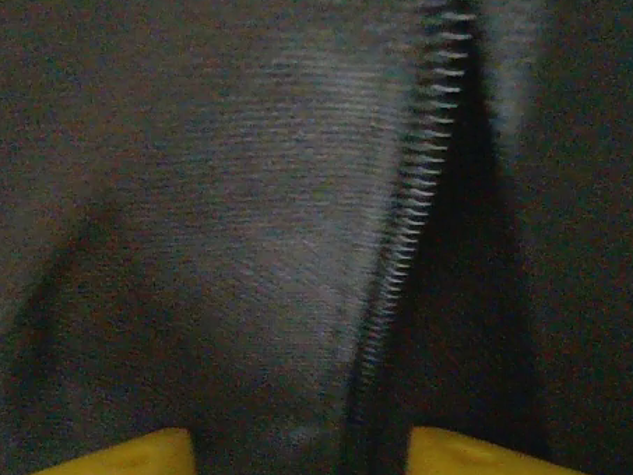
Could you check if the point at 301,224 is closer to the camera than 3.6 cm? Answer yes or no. no
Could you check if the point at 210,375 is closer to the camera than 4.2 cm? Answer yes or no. no
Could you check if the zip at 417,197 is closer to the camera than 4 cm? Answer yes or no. no
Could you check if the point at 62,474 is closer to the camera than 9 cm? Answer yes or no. yes
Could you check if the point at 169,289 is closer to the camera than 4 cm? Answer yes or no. no
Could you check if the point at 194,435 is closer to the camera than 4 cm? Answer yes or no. no
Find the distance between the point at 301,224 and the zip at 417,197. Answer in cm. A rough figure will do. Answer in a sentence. The straight-line distance between the point at 301,224 and the zip at 417,197 is 2 cm.
